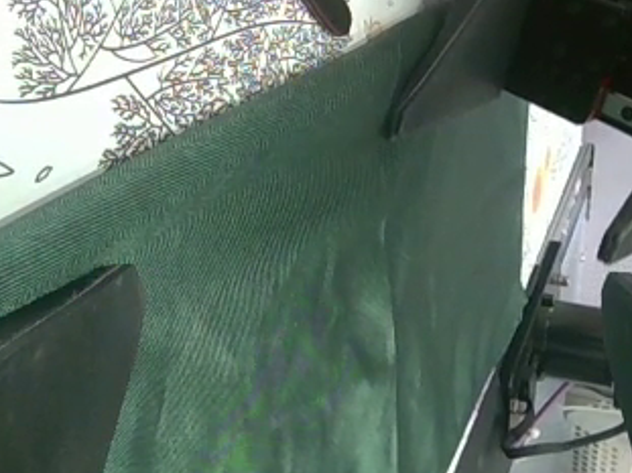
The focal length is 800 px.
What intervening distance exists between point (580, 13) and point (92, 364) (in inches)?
9.31

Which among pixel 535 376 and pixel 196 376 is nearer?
pixel 196 376

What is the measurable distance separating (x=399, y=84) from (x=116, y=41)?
149mm

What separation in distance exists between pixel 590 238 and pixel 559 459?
0.289m

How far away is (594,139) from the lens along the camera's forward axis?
2.749 feet

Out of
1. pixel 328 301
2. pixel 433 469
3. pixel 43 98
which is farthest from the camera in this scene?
pixel 433 469

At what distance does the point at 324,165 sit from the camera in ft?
0.765

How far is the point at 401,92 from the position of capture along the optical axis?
283mm

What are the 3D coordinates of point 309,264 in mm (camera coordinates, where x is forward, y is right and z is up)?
(234, -1, -8)

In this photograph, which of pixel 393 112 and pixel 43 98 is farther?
pixel 393 112

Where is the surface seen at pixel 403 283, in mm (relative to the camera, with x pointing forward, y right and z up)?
(314, 35, -18)

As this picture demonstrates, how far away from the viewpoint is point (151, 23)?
0.155 m

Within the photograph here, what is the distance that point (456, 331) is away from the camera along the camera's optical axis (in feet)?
1.322

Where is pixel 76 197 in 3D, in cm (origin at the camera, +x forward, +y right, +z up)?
(14.4, -4.2, 0.7)

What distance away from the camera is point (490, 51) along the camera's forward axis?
0.301 metres

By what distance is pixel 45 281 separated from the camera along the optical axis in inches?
5.50

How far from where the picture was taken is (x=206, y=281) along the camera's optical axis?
0.608 feet

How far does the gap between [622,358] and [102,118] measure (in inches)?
4.01

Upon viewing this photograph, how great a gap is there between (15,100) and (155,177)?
0.128 feet

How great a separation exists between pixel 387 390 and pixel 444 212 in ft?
0.284

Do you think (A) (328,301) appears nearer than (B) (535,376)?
Yes

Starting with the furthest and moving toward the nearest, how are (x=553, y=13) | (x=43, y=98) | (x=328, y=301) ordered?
(x=553, y=13) > (x=328, y=301) > (x=43, y=98)

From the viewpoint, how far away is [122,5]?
0.147 m
